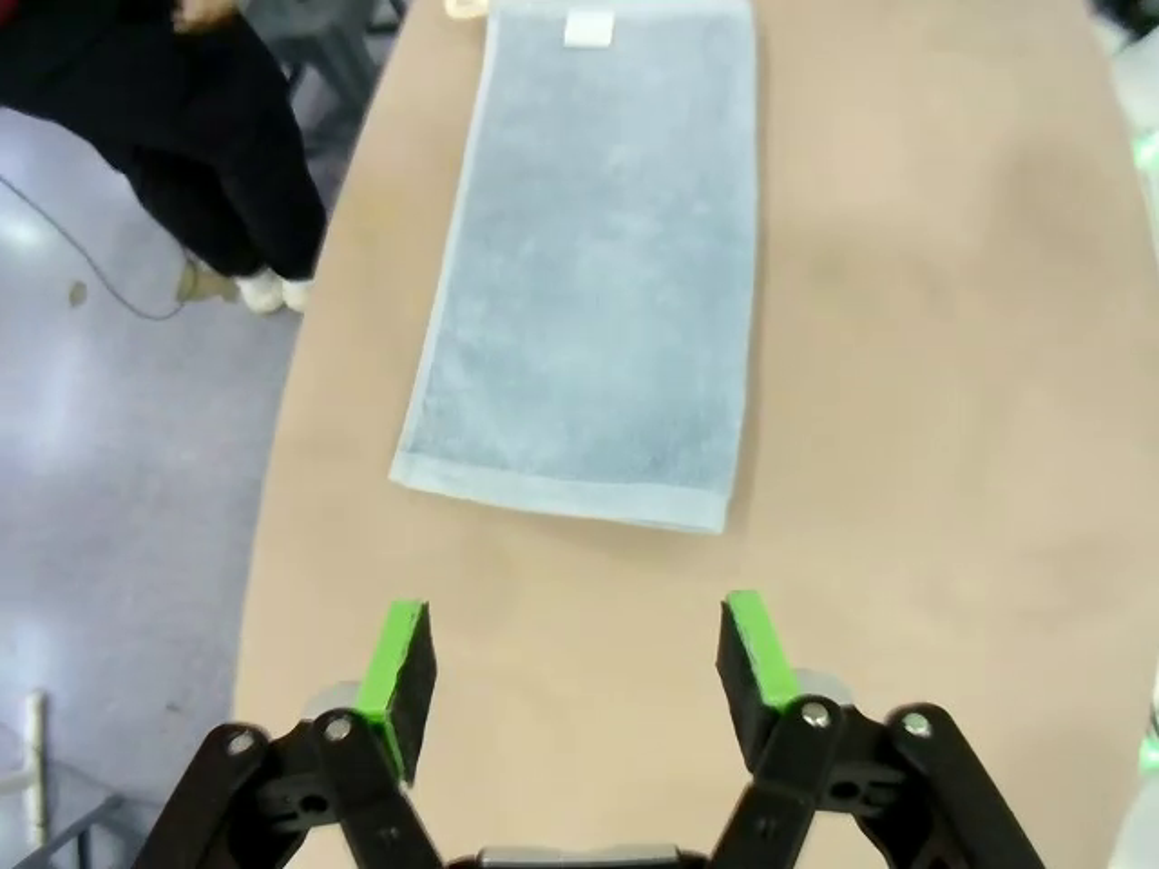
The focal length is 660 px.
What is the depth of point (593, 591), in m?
0.336
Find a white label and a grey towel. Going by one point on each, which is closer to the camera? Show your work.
White label: at (589, 28), depth ≈ 39.1 cm
Grey towel: at (582, 384), depth ≈ 35.2 cm
Comparison: 35.2 < 39.1
Answer: grey towel
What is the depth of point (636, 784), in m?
0.317
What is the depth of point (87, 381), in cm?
134.2
